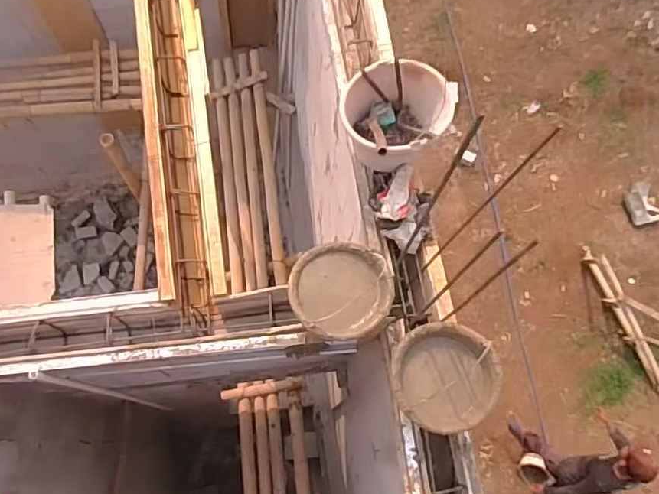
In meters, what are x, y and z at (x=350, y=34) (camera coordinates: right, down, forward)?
(0.066, -0.718, 2.017)

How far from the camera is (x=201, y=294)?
5.570 feet

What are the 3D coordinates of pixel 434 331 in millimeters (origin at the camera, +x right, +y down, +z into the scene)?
(251, 207, 1367)

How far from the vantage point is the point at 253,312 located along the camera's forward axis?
167.9 centimetres

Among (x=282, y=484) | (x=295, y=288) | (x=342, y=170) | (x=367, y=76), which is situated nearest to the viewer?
(x=295, y=288)

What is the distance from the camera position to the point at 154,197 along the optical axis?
159.6 centimetres

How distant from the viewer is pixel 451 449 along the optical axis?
146.4cm

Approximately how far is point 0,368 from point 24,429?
1.885ft

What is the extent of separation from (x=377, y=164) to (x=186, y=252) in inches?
26.33

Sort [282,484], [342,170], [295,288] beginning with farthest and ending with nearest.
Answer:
[282,484]
[342,170]
[295,288]

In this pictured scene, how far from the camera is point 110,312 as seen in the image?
150.2 centimetres

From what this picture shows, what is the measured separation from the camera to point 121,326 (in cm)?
157.2

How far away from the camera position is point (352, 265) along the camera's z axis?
4.685ft

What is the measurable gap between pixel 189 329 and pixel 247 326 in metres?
0.193

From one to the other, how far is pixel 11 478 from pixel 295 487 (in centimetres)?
137.6

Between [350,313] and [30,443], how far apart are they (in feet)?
4.593

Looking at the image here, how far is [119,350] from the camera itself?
1.449 m

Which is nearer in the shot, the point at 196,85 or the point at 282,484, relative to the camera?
the point at 196,85

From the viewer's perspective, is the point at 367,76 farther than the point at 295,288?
Yes

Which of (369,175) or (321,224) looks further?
(321,224)

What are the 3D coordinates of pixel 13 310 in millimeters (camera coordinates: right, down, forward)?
(-863, 170, 1437)

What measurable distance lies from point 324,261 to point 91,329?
82.4 cm

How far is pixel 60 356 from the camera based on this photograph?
1436 mm
